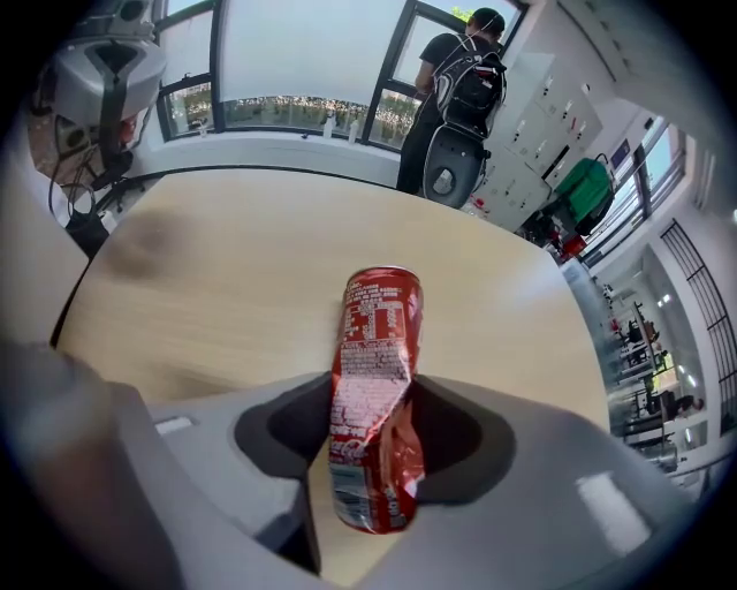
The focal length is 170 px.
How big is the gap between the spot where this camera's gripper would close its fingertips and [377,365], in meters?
0.032

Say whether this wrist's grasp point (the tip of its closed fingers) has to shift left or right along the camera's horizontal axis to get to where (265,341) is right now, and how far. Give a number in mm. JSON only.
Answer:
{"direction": "left", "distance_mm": 65}

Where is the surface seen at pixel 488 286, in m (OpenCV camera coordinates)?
(0.139, -0.005, 0.196)

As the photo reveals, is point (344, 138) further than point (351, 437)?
Yes

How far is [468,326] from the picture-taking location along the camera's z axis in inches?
6.02

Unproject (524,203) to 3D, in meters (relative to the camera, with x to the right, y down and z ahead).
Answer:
(1.353, -0.799, 1.220)

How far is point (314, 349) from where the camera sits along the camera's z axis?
0.351 ft

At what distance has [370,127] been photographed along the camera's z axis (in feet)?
4.171

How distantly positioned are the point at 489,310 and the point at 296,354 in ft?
0.628

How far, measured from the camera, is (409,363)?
8.1 cm

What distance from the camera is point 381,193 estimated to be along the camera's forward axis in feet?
0.796

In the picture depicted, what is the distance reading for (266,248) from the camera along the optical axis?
0.457ft

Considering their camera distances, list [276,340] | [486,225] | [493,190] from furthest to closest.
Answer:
[493,190] > [486,225] > [276,340]

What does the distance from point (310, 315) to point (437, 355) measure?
10.1 centimetres

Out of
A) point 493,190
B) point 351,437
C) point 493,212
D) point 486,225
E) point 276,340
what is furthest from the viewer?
point 493,212

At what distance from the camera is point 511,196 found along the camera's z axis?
3.878 feet

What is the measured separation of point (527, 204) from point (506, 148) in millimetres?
641

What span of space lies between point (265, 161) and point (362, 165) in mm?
937

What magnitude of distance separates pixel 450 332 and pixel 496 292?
0.349 feet

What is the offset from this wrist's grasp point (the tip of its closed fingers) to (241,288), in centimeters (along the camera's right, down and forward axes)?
(-9.6, -5.4, 0.7)

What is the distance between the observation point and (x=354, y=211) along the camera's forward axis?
198 mm

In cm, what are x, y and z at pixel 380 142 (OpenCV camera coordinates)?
(3.7, -147.9, 143.9)

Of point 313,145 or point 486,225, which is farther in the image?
point 313,145

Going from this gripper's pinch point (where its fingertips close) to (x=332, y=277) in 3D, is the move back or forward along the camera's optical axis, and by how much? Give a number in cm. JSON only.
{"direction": "forward", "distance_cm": 3.4}

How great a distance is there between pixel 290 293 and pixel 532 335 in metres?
0.275

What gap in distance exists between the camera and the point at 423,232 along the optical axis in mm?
214

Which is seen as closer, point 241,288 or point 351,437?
point 351,437
